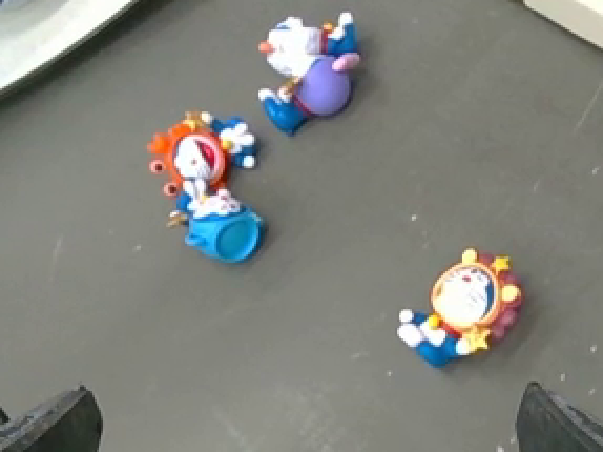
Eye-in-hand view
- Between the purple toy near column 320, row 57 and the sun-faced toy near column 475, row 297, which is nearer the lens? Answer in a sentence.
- I'd say the sun-faced toy.
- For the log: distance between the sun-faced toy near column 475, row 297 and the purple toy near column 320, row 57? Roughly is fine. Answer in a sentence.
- The distance is about 15 cm.
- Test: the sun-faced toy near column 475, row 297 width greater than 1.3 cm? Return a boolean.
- true
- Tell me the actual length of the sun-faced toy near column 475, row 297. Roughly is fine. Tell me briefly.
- close to 5 cm
